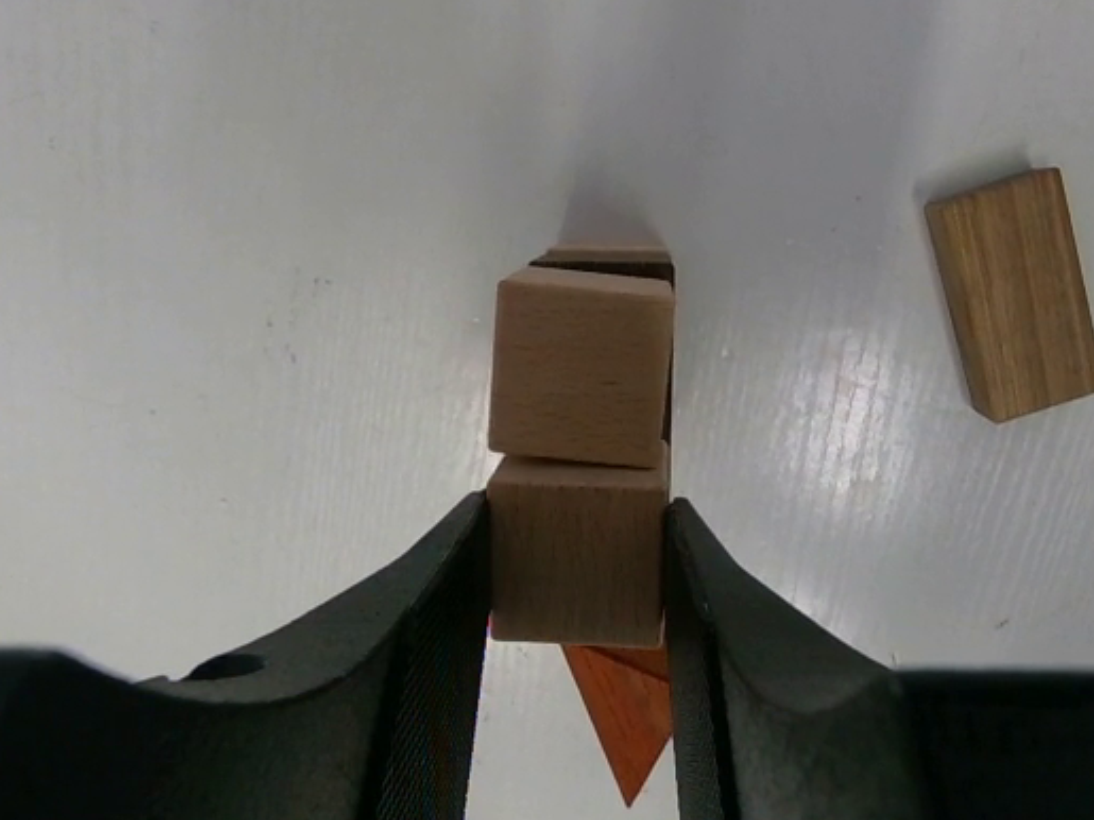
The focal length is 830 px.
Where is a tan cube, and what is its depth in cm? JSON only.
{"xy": [578, 581], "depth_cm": 13.9}
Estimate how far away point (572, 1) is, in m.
0.21
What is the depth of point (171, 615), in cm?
25.6
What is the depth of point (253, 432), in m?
0.24
